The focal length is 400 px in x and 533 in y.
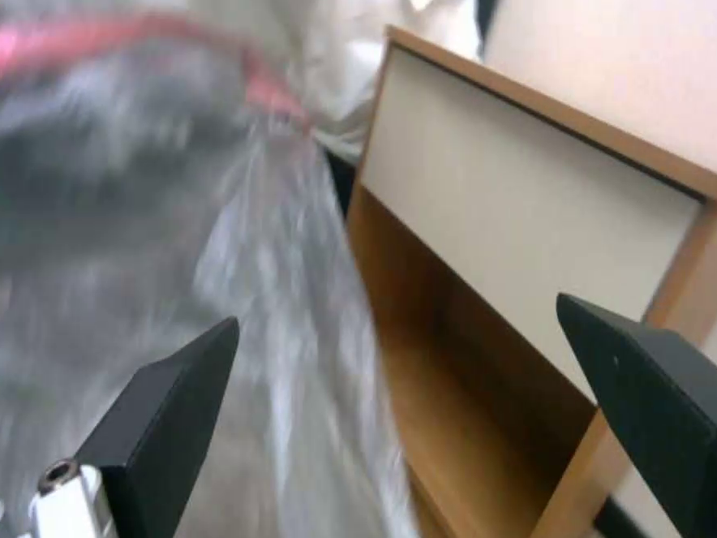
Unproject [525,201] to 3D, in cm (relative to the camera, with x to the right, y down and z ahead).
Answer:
(16.5, -5.0, 38.6)

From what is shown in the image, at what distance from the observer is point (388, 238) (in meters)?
0.677

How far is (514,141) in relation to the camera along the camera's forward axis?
39.1cm

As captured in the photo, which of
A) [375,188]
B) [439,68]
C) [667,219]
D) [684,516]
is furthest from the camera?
[375,188]

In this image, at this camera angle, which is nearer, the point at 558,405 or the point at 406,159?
the point at 406,159

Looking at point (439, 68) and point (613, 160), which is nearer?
point (613, 160)

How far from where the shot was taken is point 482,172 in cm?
42.4

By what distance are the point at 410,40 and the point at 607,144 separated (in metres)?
0.251

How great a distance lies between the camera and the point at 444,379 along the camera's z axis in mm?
705

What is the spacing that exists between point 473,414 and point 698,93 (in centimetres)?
47.5

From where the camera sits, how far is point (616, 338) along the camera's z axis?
0.306 ft

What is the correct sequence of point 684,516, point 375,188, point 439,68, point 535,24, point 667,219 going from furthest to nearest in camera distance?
point 535,24 → point 375,188 → point 439,68 → point 667,219 → point 684,516

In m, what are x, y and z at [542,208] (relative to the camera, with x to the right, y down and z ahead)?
(0.176, -0.043, 0.374)

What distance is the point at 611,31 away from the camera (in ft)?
2.015

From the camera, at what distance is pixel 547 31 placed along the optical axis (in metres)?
0.695

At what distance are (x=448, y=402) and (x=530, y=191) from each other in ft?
1.191

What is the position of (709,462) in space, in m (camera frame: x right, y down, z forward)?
(0.064, 0.026, 0.069)

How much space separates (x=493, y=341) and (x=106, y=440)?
747 mm

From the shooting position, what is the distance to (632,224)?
31.3 cm

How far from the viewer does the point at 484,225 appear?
427 mm

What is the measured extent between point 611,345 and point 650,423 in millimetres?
17

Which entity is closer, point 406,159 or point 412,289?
point 406,159

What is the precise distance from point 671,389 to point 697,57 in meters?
0.655
